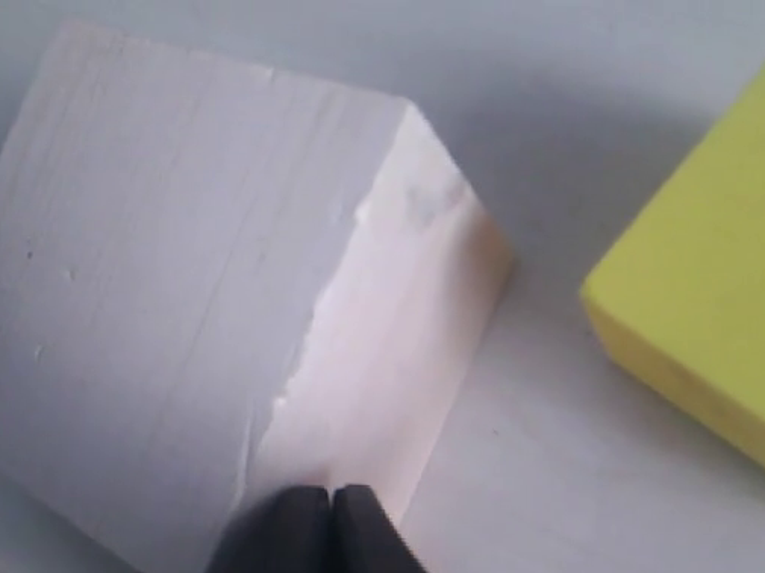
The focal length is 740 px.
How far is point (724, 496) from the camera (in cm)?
15.2
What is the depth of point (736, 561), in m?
0.149
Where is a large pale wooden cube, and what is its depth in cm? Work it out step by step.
Location: (224, 284)
Endpoints: (109, 548), (313, 78)
Size in pixels = √((313 − 109)² + (548 − 78)²) = 512 px
Real size ≈ 7.9 cm
Distance from the camera = focal length × real size / size in pixels = 740 × 7.9 / 512 = 11.4 cm
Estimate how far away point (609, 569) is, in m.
0.158
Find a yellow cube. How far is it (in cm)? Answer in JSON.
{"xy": [696, 302], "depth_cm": 10.7}
